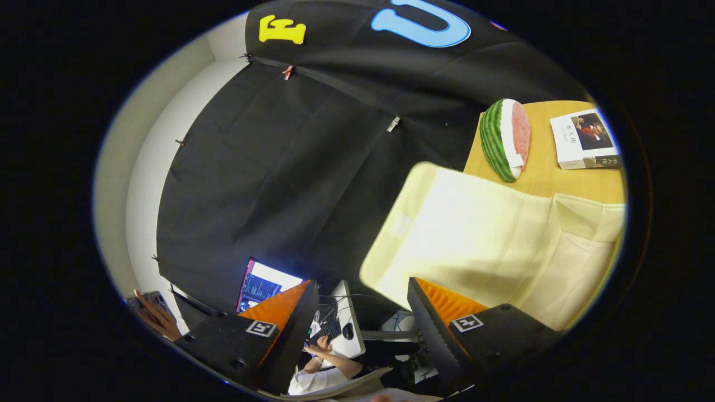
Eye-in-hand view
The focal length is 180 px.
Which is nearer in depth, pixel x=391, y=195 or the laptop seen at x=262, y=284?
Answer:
laptop seen at x=262, y=284
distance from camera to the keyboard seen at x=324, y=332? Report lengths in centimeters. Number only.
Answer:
74.8
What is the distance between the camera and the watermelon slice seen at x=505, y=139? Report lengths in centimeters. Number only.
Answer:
32.2
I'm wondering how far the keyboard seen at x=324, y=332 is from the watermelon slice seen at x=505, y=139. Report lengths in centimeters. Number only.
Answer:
119.5
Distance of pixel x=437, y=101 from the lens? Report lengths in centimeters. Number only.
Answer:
65.3
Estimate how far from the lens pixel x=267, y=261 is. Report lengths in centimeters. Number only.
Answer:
81.6
